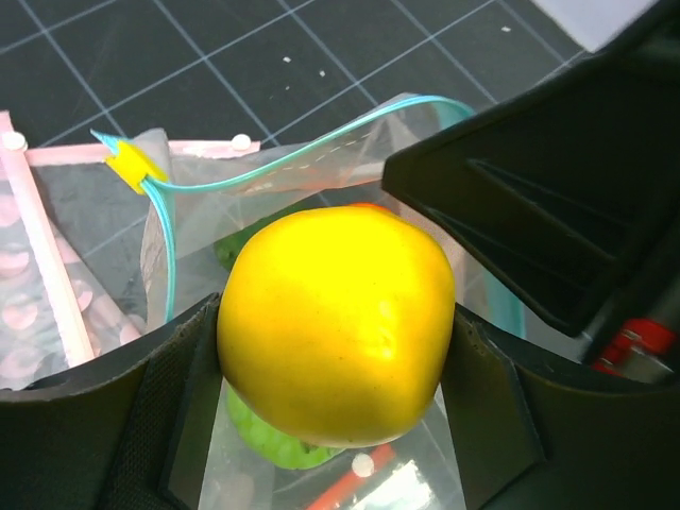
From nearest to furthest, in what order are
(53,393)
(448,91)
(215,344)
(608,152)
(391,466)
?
(53,393), (608,152), (215,344), (391,466), (448,91)

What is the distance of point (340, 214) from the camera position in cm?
12.2

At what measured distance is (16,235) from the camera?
317mm

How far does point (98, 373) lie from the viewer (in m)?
0.080

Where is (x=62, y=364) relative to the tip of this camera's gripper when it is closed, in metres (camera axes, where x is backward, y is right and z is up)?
(-0.139, -0.191, -0.057)

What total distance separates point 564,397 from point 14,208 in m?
0.394

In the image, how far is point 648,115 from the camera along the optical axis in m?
0.085

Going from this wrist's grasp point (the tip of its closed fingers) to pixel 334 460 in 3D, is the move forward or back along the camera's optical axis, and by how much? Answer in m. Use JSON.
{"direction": "forward", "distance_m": 0.155}

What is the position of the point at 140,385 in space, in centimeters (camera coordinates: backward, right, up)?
(-8.1, -3.9, -2.5)

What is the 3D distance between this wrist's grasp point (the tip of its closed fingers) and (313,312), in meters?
0.048

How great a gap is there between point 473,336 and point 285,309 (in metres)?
0.049

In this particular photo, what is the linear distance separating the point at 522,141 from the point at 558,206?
0.019 meters

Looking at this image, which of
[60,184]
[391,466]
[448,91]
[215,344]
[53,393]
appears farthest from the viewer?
[448,91]

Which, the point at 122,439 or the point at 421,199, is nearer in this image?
the point at 122,439

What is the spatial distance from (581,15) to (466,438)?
53.7cm

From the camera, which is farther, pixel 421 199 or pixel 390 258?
pixel 421 199

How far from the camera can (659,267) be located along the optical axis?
0.078 m

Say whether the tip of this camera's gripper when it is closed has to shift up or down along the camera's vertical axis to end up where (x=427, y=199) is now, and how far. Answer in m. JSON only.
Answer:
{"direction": "up", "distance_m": 0.038}

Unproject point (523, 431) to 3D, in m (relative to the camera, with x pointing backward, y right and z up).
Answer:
(-0.078, 0.035, -0.033)

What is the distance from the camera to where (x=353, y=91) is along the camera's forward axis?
40.6 cm

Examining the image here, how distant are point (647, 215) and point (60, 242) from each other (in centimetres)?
36.9

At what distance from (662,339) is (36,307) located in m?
0.362

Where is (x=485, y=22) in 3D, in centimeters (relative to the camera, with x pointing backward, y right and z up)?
(-45.2, 15.7, 25.6)

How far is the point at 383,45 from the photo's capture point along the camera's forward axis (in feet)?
1.400

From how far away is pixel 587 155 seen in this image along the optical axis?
0.320 feet

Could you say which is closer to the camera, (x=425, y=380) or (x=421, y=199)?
(x=425, y=380)

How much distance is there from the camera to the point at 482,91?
423mm
